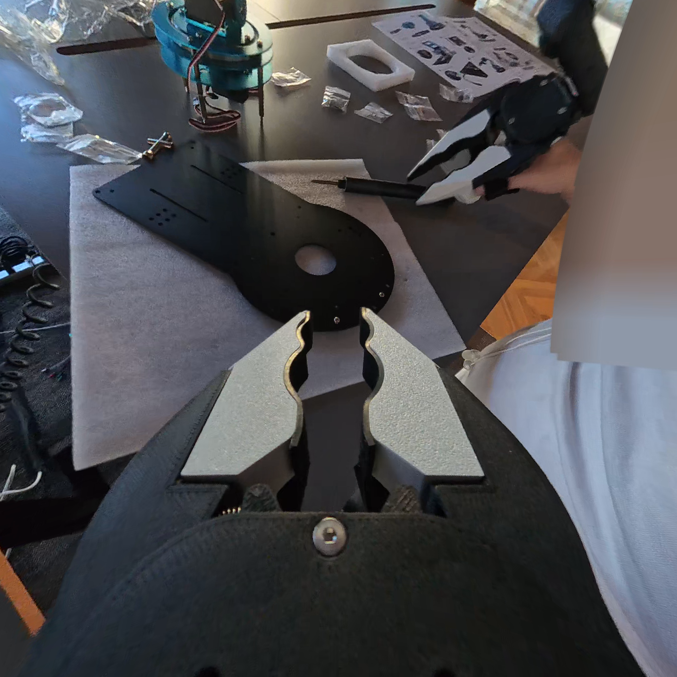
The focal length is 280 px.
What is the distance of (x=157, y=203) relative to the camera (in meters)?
0.27

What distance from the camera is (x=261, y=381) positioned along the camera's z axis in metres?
0.09

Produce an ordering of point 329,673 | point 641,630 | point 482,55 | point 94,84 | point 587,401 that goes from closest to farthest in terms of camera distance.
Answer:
point 329,673, point 641,630, point 587,401, point 94,84, point 482,55

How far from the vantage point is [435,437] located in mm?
72

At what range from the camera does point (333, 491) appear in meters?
0.20

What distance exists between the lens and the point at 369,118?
17.05 inches

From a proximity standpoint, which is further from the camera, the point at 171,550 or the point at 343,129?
the point at 343,129

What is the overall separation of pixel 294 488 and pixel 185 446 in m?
0.15

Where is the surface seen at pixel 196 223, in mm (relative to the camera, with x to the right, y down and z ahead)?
(-133, -108, 267)

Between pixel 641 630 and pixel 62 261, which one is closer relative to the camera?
pixel 641 630

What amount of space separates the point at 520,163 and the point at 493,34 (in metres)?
0.81

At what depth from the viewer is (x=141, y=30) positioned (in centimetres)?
40.7

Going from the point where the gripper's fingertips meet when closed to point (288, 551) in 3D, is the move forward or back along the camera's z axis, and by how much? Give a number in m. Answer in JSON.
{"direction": "back", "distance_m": 0.105}

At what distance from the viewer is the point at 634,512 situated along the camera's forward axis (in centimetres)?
16.8

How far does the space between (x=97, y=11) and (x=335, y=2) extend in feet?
1.60

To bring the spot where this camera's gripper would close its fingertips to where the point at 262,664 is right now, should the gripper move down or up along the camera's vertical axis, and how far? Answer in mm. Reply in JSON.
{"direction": "down", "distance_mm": 58}

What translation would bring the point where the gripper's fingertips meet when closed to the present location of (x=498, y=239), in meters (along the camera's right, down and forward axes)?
(0.207, -0.113, 0.215)

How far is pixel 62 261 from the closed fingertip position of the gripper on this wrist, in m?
0.24

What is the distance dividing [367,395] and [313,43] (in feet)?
2.10

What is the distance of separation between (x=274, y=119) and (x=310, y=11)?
40.7cm

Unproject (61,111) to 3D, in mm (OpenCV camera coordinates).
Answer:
(-290, -237, 297)

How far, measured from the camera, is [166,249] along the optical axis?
252mm

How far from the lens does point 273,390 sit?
0.09m

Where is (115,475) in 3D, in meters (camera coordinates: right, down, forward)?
(-0.779, 0.481, 0.994)

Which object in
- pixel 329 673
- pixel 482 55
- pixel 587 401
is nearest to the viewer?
pixel 329 673

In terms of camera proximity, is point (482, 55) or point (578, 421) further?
point (482, 55)

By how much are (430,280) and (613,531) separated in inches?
9.31
